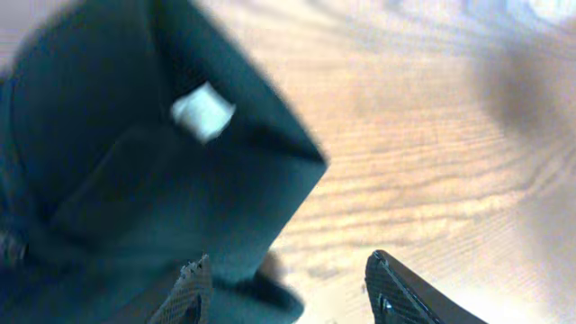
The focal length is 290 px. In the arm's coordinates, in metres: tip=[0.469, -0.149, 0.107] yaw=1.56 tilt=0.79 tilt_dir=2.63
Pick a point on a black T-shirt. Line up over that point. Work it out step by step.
Black T-shirt: at (135, 162)
Where the gripper would land: (216, 245)
Error right in the picture ≈ -0.053 m
Error up in the picture ≈ 0.049 m
Picture right, in the arm's axes = (cos(yaw), sin(yaw)) = (cos(1.56), sin(1.56)) = (0.011, 1.000)
Picture up, in the arm's axes = (-sin(yaw), cos(yaw)) = (-1.000, 0.011)
Move = error right × picture right + error up × picture up = -0.053 × (0.011, 1.000) + 0.049 × (-1.000, 0.011) = (-0.050, -0.052) m
New position = tip + move = (0.469, -0.149) + (-0.050, -0.052) = (0.419, -0.201) m
Distance to move = √((-0.050)² + (-0.052)²) = 0.072 m
Lined up to begin with (within 0.02 m)? 0.072 ≥ 0.02, so no
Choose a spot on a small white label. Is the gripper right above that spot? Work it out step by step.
Small white label: at (202, 113)
Where the gripper would land: (216, 245)
Error right in the picture ≈ -0.015 m
Error up in the picture ≈ 0.088 m
Picture right, in the arm's axes = (cos(yaw), sin(yaw)) = (cos(1.56), sin(1.56)) = (0.011, 1.000)
Picture up, in the arm's axes = (-sin(yaw), cos(yaw)) = (-1.000, 0.011)
Move = error right × picture right + error up × picture up = -0.015 × (0.011, 1.000) + 0.088 × (-1.000, 0.011) = (-0.088, -0.014) m
New position = tip + move = (0.469, -0.149) + (-0.088, -0.014) = (0.381, -0.163) m
Distance to move = √((-0.088)² + (-0.014)²) = 0.089 m
Lined up (within 0.02 m)? 0.089 ≥ 0.02, so no
